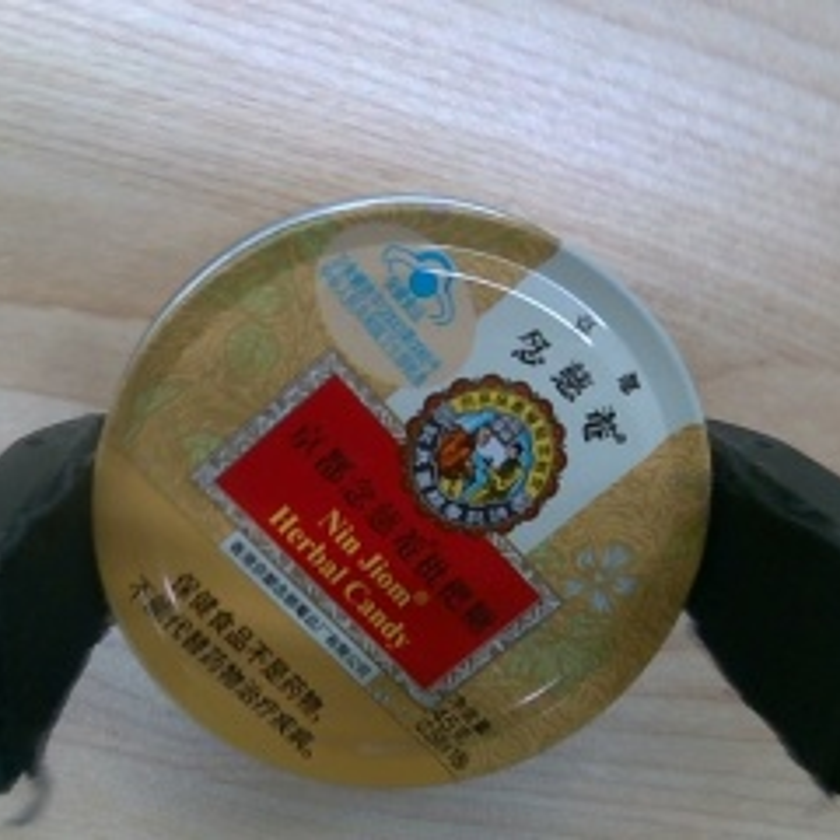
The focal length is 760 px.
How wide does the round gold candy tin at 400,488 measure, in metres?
around 0.058 m
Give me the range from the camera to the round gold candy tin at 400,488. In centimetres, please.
around 7.1 cm
